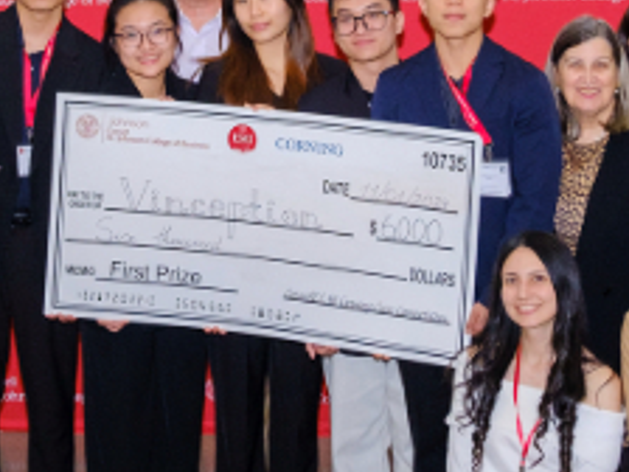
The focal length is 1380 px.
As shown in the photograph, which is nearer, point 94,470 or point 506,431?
point 506,431

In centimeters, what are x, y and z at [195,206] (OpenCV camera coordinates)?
(-38, -9, 434)

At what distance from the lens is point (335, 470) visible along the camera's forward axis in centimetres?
445

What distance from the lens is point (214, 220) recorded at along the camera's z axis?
14.2 ft

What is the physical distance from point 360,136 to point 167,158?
24.5 inches

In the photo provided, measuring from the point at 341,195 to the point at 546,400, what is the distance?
960 mm

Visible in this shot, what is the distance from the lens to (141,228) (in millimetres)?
4362

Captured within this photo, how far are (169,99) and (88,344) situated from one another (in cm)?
84

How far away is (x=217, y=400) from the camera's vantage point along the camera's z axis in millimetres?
4600

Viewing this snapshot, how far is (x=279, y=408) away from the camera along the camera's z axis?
4.49 metres

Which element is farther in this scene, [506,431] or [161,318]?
[161,318]

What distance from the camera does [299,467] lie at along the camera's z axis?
4.54 metres

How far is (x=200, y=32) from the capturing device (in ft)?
16.0

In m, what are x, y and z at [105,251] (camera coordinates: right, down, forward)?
(-0.67, 0.05, 4.38)

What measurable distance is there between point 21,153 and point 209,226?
0.71m

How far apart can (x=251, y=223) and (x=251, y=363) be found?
516mm

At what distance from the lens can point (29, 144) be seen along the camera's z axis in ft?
14.9

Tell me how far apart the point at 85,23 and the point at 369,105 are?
2554 millimetres

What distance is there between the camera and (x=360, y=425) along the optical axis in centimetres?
442

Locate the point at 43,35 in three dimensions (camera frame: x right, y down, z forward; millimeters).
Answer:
(-905, -670, 4592)
